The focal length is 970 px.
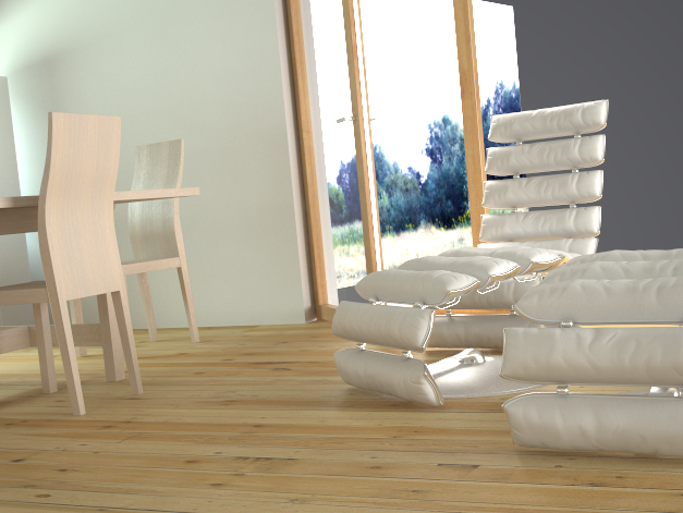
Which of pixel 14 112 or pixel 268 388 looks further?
pixel 14 112

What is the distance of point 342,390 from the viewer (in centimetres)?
326

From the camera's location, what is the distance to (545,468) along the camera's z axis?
2149 mm

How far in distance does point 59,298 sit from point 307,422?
3.29ft

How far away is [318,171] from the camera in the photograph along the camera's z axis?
5026 mm

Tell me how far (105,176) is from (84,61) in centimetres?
246

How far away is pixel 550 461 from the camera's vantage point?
2.20 m

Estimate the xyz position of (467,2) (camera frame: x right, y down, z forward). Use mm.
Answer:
(623, -1251, 4777)

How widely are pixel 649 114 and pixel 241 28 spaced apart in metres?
2.17

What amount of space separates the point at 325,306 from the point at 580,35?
1872 mm

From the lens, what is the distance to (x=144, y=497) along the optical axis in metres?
2.23

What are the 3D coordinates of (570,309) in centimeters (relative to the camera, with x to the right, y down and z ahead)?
(54, 13, 228)

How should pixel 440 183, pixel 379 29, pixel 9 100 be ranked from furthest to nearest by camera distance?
pixel 440 183 > pixel 379 29 > pixel 9 100

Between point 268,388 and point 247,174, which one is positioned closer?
point 268,388

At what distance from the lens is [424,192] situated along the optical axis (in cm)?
2748

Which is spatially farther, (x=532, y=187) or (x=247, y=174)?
(x=247, y=174)

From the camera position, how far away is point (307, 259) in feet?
17.3

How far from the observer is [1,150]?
18.6ft

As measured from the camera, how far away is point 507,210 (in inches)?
189

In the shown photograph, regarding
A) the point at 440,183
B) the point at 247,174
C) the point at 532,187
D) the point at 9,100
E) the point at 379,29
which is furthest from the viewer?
the point at 440,183

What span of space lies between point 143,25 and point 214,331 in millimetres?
1778

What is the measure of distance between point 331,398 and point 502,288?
85 centimetres

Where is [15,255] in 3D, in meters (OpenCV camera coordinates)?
(-1.92, -0.01, 5.72)
